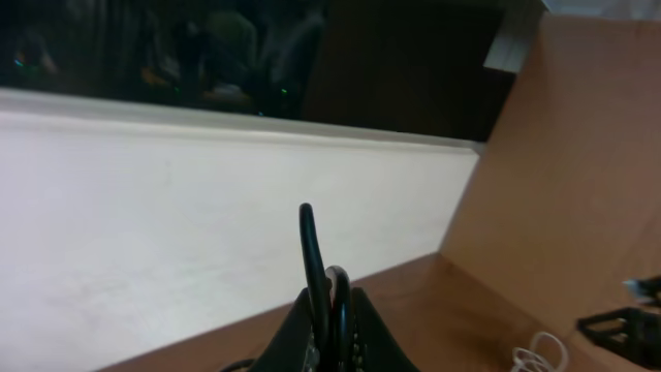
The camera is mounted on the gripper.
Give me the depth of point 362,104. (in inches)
26.3 in
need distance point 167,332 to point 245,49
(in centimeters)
44.9 cm
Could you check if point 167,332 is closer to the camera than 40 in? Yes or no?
yes
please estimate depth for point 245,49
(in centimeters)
47.0 cm
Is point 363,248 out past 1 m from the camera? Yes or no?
no
